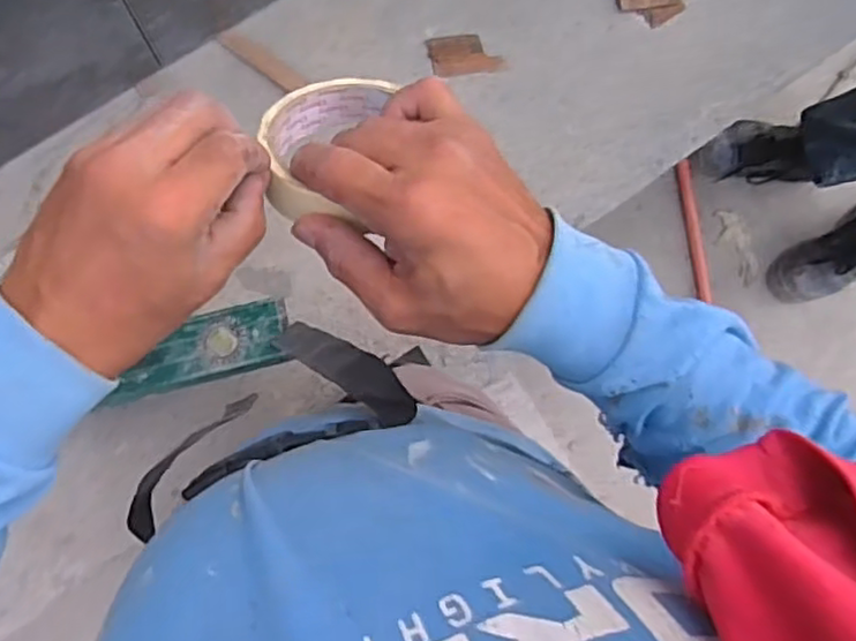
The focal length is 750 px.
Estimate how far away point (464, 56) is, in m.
0.847
